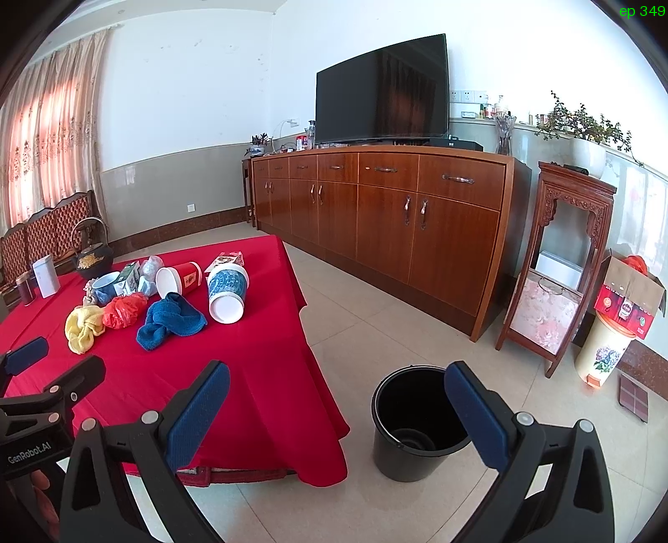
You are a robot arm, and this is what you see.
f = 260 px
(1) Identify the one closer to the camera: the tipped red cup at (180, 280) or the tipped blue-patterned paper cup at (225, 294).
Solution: The tipped blue-patterned paper cup.
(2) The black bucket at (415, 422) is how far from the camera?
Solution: Roughly 0.619 m.
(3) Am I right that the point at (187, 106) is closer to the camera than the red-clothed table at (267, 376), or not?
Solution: No.
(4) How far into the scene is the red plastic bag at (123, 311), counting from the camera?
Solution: Roughly 0.320 m.
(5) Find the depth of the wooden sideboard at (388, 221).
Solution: Roughly 1.203 m.
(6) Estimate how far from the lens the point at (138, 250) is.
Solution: Roughly 2.194 m.
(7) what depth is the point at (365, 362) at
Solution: Roughly 0.918 m.
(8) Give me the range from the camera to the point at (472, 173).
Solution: Roughly 0.791 m.
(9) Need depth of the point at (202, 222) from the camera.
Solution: Roughly 2.610 m.
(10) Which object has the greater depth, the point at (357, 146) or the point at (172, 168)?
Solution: The point at (172, 168).
